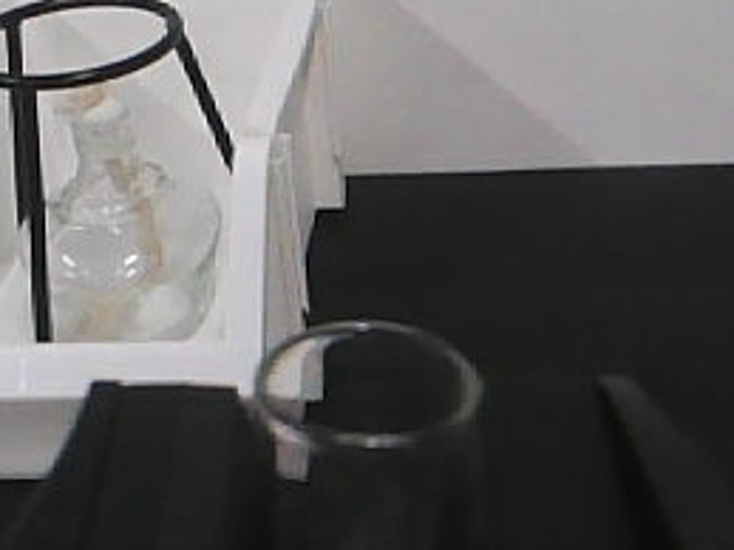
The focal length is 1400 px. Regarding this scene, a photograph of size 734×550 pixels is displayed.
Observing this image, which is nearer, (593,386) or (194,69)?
(593,386)

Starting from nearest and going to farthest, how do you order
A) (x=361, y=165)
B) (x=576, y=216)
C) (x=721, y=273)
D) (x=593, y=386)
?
(x=593, y=386) < (x=721, y=273) < (x=576, y=216) < (x=361, y=165)

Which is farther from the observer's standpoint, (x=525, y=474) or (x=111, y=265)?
(x=111, y=265)

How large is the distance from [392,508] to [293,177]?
0.429 meters

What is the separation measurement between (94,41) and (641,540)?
0.477m

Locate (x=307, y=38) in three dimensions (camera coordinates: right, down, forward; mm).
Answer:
(-23, -91, 534)

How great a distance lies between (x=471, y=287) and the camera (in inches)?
22.80

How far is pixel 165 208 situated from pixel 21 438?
10.8 cm

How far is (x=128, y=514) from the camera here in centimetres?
10.0

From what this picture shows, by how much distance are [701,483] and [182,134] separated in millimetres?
460

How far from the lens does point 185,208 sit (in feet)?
1.805

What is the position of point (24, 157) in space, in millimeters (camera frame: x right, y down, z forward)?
(-121, -41, 492)

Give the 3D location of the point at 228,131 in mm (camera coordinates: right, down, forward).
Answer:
(-58, -59, 580)

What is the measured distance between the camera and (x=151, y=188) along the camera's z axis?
1.777ft

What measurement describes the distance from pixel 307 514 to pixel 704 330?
458mm

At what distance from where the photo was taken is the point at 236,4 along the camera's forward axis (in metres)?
0.609

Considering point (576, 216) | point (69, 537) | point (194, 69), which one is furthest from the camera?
point (576, 216)

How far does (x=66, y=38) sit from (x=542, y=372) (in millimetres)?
225

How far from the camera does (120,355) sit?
446 millimetres

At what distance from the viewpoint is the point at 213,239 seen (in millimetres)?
550

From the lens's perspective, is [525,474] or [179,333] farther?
[179,333]

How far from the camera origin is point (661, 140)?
64.8cm

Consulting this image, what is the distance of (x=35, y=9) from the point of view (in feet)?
1.766
